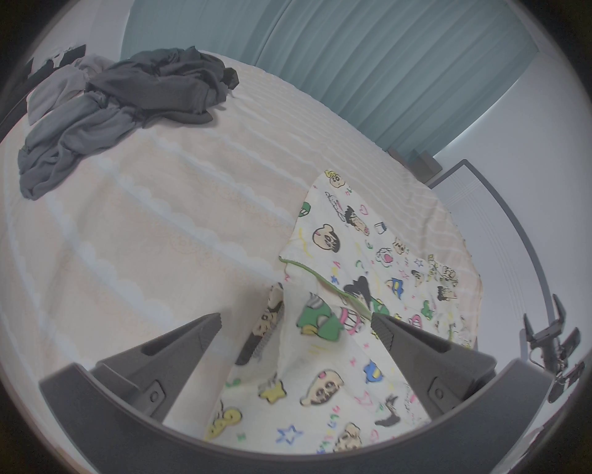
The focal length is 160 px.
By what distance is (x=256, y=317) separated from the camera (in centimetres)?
12.3

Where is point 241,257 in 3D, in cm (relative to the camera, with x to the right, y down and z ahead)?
(-5.0, 1.9, 14.4)

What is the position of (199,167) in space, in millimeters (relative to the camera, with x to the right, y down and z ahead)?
(-117, -85, 167)

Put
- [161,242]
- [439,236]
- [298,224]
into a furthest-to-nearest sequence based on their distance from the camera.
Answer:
[439,236] > [298,224] > [161,242]

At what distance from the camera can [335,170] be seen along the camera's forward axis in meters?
0.338

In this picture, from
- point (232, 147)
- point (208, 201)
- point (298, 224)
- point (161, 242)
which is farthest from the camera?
point (232, 147)

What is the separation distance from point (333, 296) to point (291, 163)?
0.730 ft

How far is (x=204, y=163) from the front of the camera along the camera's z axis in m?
0.174

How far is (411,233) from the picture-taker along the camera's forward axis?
0.411 metres

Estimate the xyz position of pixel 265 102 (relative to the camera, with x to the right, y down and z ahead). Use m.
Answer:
(-0.088, -0.393, 0.376)

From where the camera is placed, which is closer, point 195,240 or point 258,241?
point 195,240

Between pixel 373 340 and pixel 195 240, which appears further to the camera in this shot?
pixel 373 340

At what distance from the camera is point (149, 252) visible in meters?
0.104

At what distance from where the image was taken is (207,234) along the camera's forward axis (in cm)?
13.8

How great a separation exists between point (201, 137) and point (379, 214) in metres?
0.382

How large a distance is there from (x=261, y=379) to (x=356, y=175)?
0.446 meters

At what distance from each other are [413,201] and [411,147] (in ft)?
3.486

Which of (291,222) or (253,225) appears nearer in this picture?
(253,225)

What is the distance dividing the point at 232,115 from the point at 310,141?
191 mm

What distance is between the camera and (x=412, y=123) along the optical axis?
985 millimetres

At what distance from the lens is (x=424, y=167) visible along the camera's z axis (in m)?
1.052

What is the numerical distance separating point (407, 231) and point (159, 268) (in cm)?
52.9

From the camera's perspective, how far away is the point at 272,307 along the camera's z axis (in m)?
0.133
